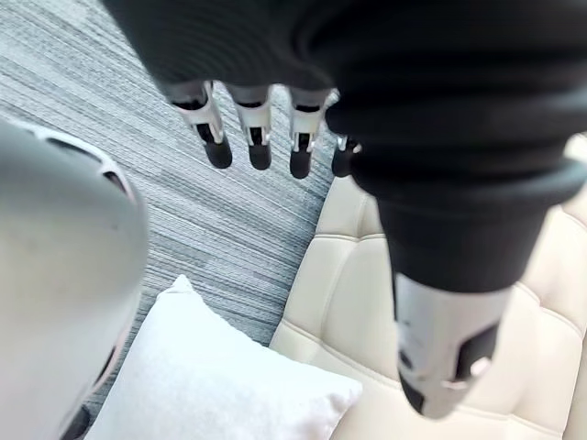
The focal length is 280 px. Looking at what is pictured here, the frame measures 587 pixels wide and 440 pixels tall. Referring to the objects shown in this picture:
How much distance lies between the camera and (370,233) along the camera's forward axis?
45.7 centimetres

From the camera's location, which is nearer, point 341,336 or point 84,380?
point 84,380

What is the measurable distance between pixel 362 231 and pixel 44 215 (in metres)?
0.415

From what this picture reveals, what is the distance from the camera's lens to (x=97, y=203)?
15.2cm

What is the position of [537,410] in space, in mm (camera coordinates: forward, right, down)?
(393, 340, 262)

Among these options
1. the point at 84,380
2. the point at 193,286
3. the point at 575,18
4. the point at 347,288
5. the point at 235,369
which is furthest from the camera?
the point at 193,286

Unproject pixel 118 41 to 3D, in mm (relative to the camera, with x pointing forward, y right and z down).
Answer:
(483, -319, -327)

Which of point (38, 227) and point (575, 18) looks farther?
point (38, 227)

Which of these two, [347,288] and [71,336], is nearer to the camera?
[71,336]

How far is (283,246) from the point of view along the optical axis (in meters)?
0.631

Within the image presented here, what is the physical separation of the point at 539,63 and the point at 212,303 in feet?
1.936

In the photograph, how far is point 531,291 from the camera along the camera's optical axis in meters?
0.379

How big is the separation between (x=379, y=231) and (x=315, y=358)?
0.726 feet

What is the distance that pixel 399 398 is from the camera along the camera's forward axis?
0.316 meters

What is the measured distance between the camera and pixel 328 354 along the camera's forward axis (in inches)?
15.97

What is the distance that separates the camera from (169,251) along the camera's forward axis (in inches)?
20.58

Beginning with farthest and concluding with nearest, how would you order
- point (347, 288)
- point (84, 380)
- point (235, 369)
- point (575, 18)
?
point (347, 288) → point (235, 369) → point (84, 380) → point (575, 18)

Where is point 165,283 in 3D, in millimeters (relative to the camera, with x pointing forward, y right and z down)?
(521, -254, 104)

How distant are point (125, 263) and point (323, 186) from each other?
54.6 cm

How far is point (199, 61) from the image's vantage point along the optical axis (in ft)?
0.238

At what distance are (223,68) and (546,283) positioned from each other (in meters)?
0.507

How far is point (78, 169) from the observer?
149mm

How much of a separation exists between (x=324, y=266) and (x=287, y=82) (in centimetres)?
46.9
